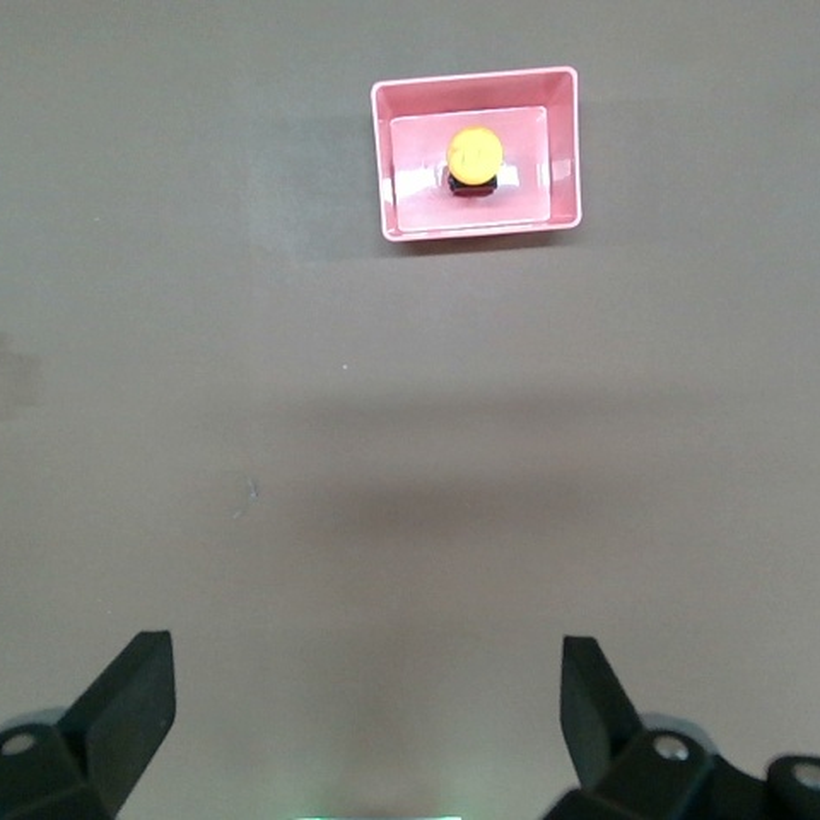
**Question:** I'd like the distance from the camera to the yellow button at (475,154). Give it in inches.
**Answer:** 17.9 inches

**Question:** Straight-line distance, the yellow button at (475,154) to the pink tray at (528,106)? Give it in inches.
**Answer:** 4.2 inches

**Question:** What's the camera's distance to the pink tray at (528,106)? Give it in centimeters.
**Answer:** 52.3 centimeters

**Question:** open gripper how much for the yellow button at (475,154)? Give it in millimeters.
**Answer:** 38 millimeters

